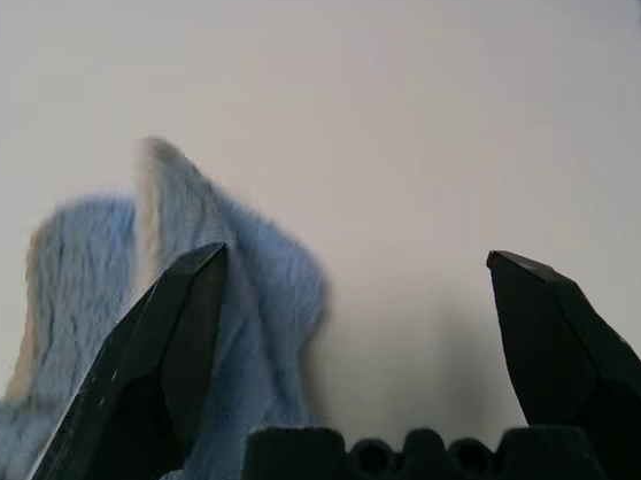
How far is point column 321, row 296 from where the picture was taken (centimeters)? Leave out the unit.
16.9
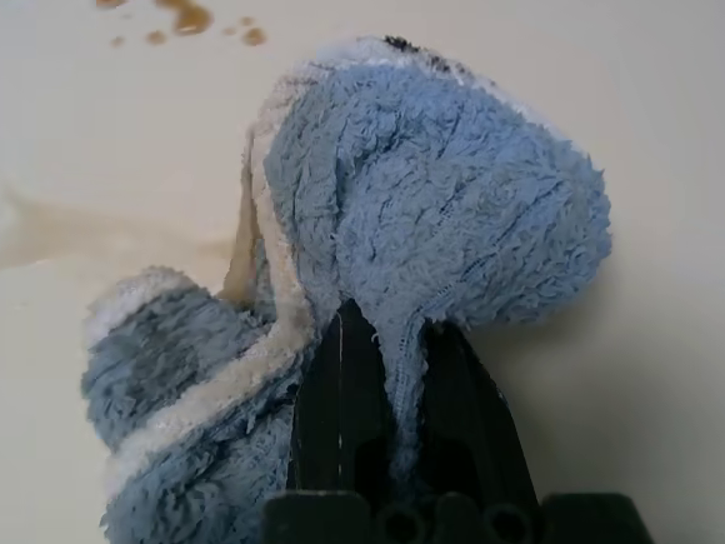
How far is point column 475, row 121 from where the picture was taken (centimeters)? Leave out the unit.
10.9
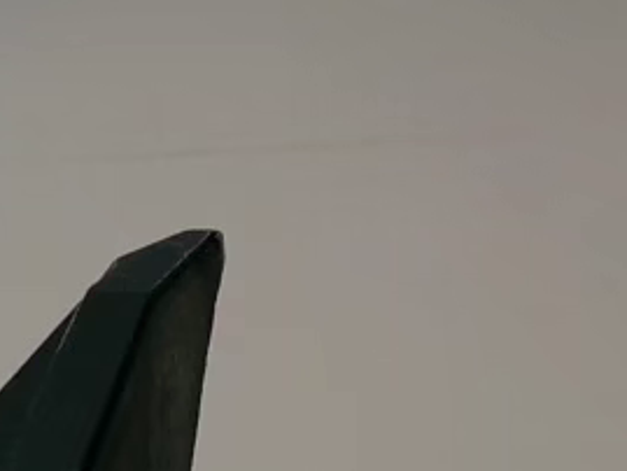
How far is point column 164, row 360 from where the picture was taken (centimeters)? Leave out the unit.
10.3
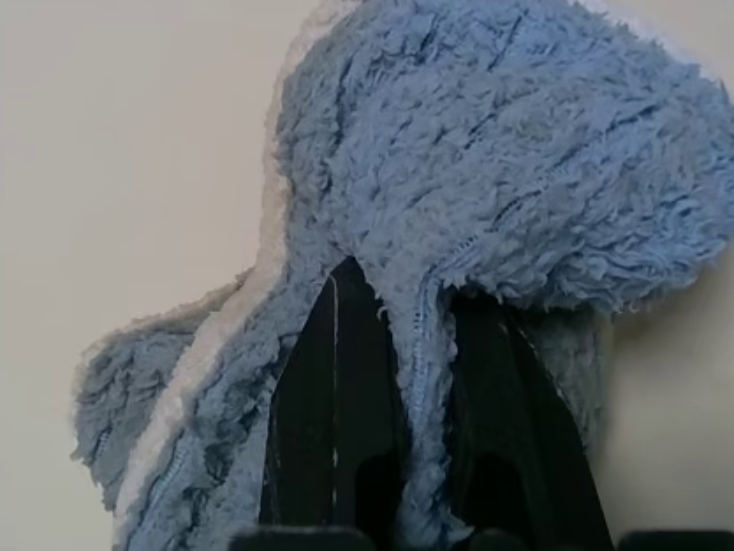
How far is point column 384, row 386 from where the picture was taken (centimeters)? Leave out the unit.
8.8
